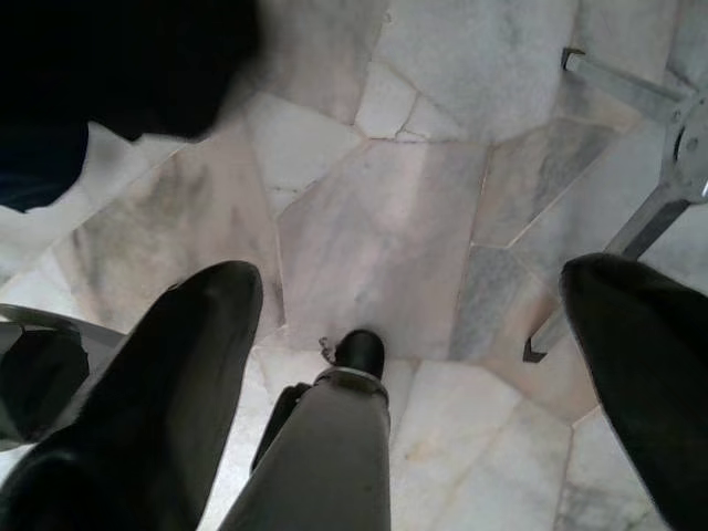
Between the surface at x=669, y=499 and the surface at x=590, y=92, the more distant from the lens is the surface at x=590, y=92.
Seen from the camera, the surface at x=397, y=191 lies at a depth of 63 cm.
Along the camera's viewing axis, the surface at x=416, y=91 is 62 cm out.
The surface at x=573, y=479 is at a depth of 64 cm.
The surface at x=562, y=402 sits 64 cm from the camera.
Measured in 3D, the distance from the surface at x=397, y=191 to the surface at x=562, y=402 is 38 cm.
